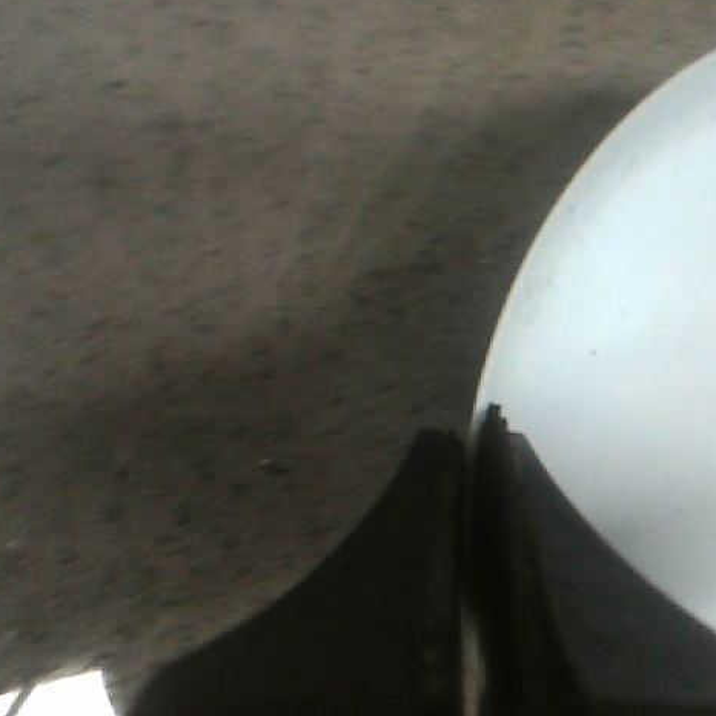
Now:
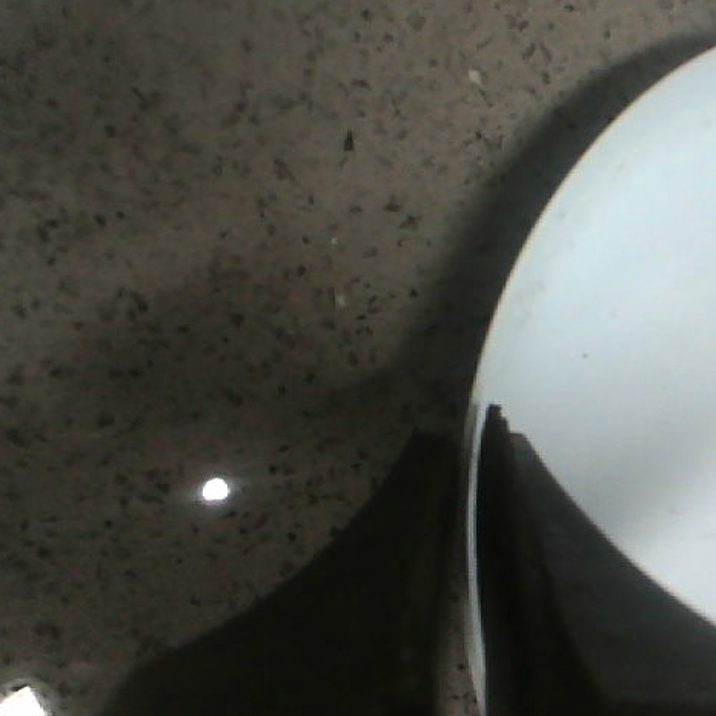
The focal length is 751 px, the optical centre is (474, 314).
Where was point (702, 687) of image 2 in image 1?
on the gripper
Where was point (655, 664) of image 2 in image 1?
on the gripper
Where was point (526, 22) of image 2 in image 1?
out of view
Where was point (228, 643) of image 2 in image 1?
on the gripper
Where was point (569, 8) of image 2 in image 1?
out of view
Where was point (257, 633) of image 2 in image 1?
on the gripper
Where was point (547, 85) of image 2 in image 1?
out of view
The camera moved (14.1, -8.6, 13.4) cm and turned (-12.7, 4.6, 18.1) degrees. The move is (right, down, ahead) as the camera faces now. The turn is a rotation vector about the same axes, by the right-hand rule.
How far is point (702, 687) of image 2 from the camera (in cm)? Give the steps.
Same point in image 1: it moves with the camera, so can't triangulate
Depth by eye ~ 5.7 cm
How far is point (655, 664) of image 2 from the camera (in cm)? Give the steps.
Same point in image 1: it moves with the camera, so can't triangulate
Depth by eye ~ 6.1 cm
